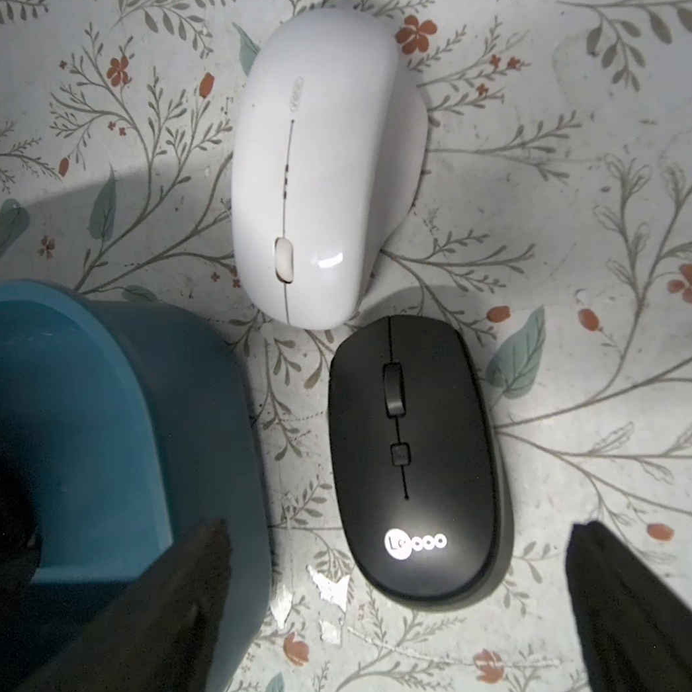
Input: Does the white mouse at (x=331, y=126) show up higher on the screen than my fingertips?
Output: Yes.
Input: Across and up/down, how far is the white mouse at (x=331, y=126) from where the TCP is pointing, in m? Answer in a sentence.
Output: Before approaching the white mouse at (x=331, y=126), the arm must first move 0.025 metres to the left and 0.067 metres up.
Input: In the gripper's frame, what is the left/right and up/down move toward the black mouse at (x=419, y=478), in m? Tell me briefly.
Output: Go 0.005 metres to the right and 0.028 metres down.
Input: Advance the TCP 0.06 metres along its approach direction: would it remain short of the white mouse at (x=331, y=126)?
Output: yes
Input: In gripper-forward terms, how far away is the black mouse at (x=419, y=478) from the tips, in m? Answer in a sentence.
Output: The approach depth from the fingertips to the black mouse at (x=419, y=478) is about 0.041 metres.
